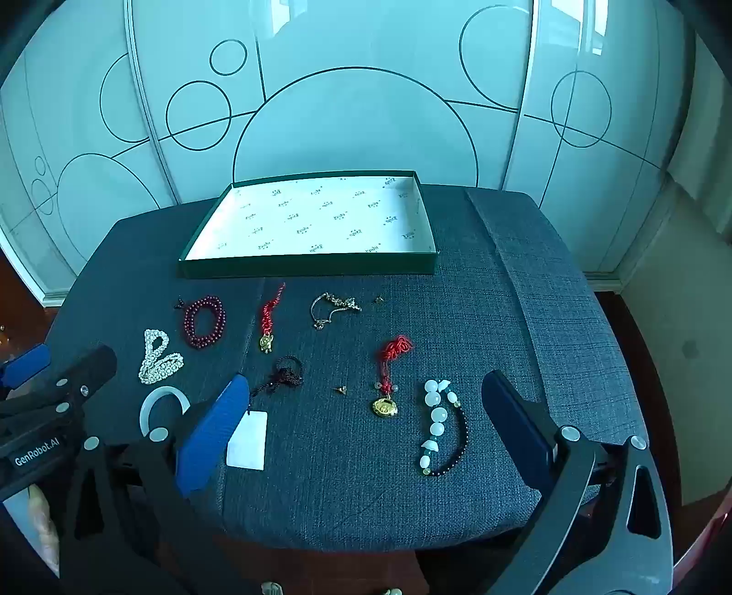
What's the camera depth reading for the small stud at (379, 300)?
0.308 metres

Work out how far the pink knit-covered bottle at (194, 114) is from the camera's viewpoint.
I can't answer that: there isn't a pink knit-covered bottle in the photo.

Could you check which is nearer to the camera, the point at (550, 293) or the point at (360, 461)?
The point at (360, 461)

Estimate how far from the lens the empty green tray at (311, 267) is.
0.321 metres

